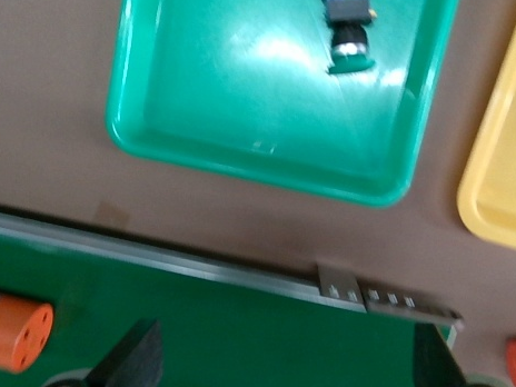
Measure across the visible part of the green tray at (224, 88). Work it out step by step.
Actual size ≈ 25.3 cm
Opposite edges: (121, 10), (442, 59)
Size in pixels = √((442 - 121)² + (59 - 10)²) = 325 px
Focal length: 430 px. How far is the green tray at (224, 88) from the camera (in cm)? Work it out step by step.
Depth = focal length × actual size / size in pixels = 430 × 25.3 / 325 = 33.5 cm
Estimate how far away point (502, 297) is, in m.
0.41
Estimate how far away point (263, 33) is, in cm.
35.7
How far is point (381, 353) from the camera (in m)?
0.33
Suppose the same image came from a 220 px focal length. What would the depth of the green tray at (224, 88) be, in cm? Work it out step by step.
Depth = focal length × actual size / size in pixels = 220 × 25.3 / 325 = 17.1 cm
